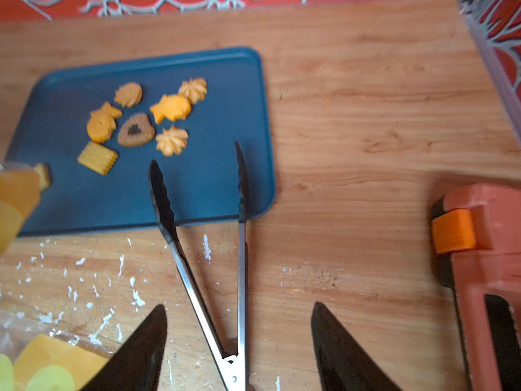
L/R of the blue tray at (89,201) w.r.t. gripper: Left.
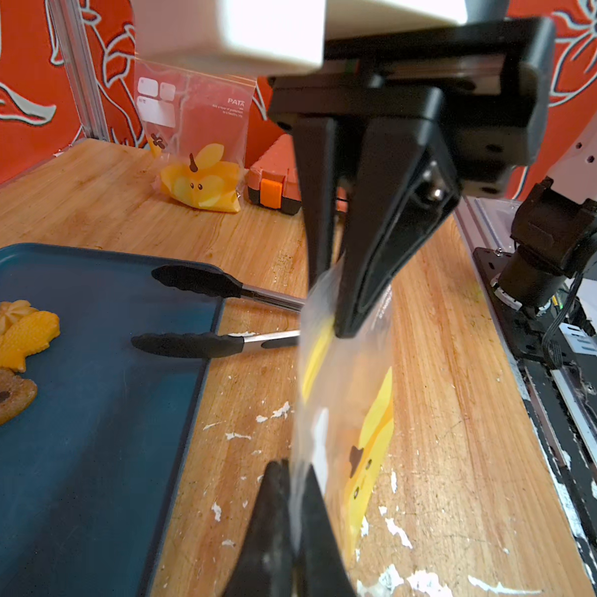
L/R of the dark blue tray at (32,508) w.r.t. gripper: Left.
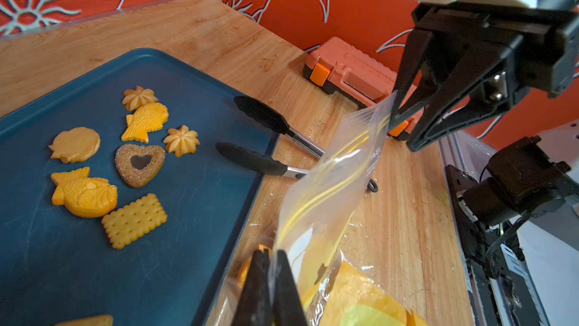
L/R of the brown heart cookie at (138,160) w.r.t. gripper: Left.
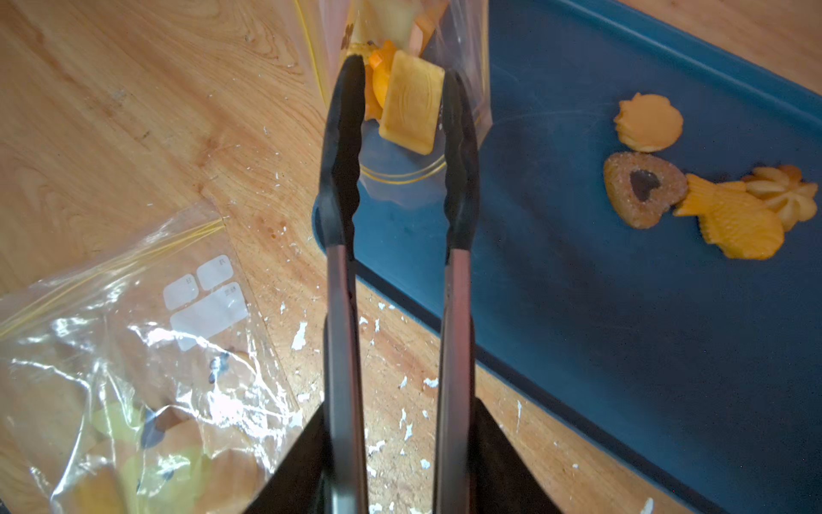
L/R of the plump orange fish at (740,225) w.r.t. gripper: Right.
